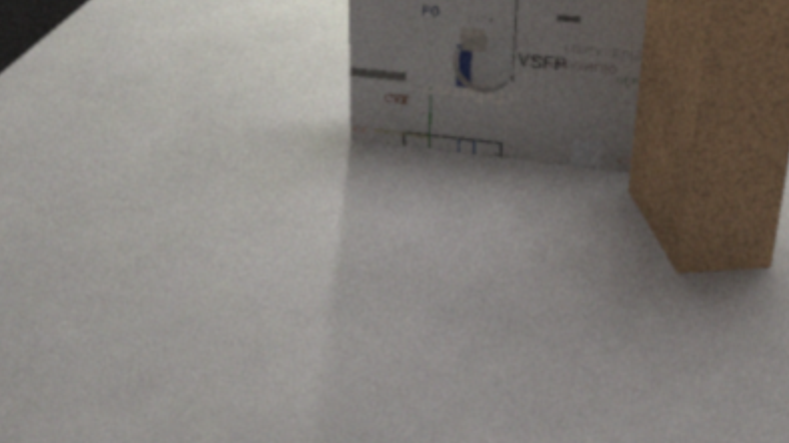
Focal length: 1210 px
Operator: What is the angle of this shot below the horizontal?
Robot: 31°
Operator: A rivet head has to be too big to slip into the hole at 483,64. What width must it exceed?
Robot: 4 cm
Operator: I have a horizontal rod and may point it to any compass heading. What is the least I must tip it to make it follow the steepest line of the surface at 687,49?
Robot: 90°
